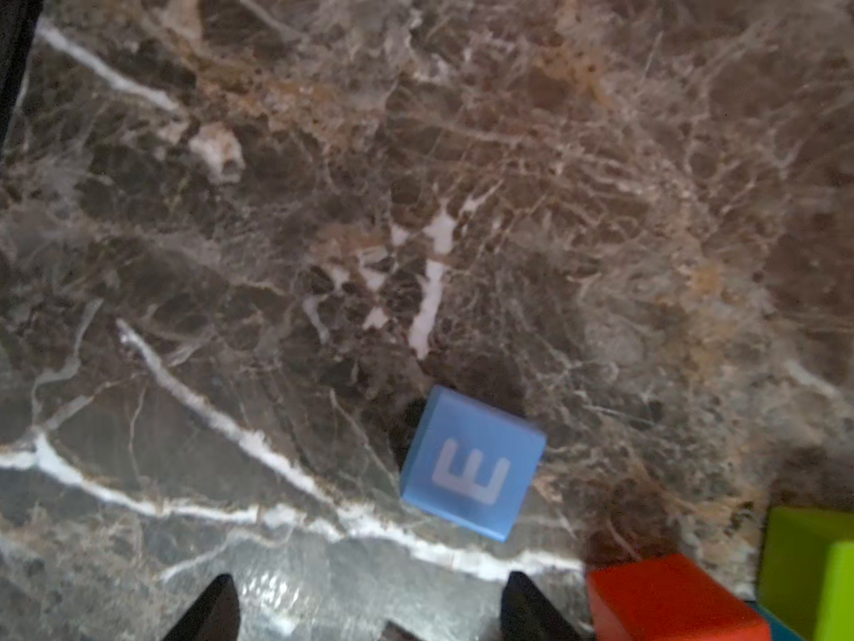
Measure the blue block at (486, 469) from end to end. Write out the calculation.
Physical size ≈ 3.2 cm
Edge pixels: (413, 440), (529, 487)
Apparent size = √((529 - 413)² + (487 - 440)²) = 125 px
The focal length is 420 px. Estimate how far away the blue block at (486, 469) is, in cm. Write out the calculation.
Depth = focal length · physical size / apparent size = 420 · 3.2 / 125 = 10.8 cm
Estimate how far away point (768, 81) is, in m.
0.111
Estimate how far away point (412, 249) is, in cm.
12.0
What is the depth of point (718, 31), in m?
0.111
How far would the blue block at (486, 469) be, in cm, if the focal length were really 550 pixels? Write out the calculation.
Depth = focal length · physical size / apparent size = 550 · 3.2 / 125 = 14.1 cm
